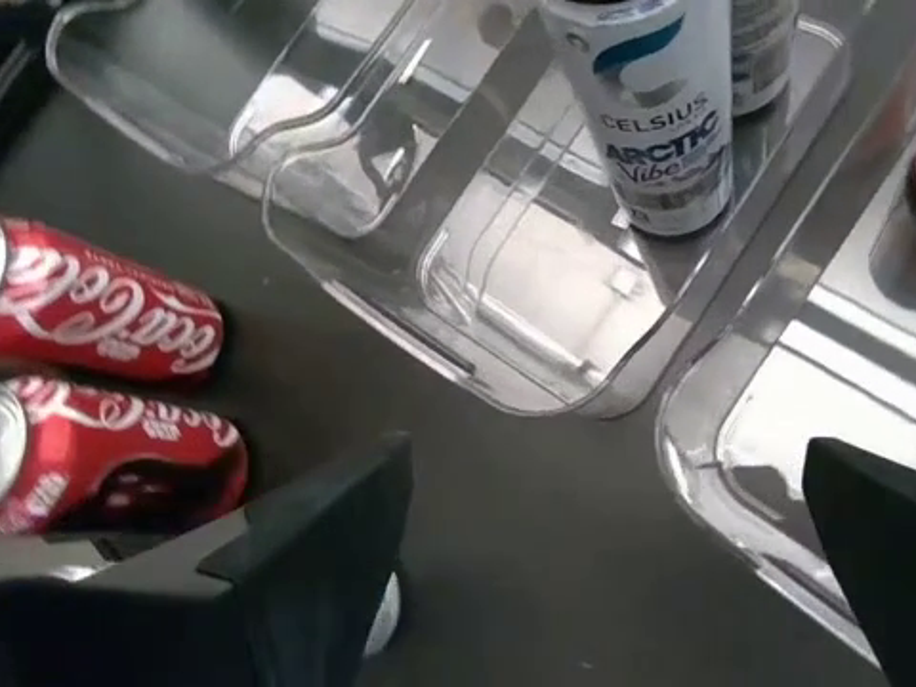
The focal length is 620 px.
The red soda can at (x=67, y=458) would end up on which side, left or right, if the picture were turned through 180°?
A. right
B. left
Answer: A
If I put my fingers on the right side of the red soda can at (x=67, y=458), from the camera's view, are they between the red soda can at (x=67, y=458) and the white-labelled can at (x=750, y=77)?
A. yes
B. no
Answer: A
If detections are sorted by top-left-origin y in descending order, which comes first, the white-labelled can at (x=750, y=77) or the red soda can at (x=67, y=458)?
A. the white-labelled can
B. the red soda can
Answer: B
